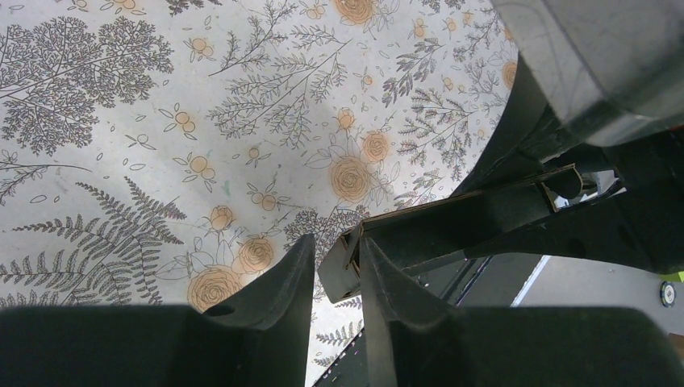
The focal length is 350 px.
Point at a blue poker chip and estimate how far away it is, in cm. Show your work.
Location: (668, 294)
Endpoints: (667, 281), (667, 307)
Apparent span = 307 - 281 = 26 px
Physical span ≈ 3.9 cm
Distance = focal length × physical span / apparent span = 350 × 3.9 / 26 = 52.5 cm
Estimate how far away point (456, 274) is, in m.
0.357
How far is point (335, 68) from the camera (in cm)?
31.7
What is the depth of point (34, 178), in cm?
22.1
